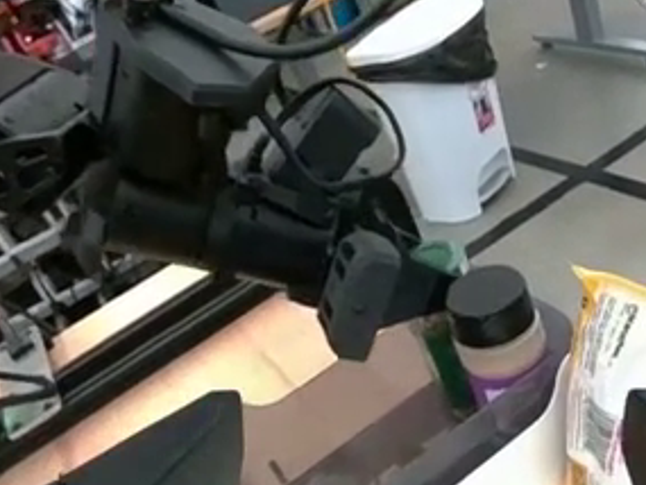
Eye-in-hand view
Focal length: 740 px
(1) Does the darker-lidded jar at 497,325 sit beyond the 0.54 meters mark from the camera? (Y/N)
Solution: N
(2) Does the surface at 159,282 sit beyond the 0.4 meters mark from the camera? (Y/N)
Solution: Y
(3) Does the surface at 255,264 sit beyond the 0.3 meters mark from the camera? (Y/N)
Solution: Y
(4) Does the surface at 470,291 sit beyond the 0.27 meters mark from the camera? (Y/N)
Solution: Y
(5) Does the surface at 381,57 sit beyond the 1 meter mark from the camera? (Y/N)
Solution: Y
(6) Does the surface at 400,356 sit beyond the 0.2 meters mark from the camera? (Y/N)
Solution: Y
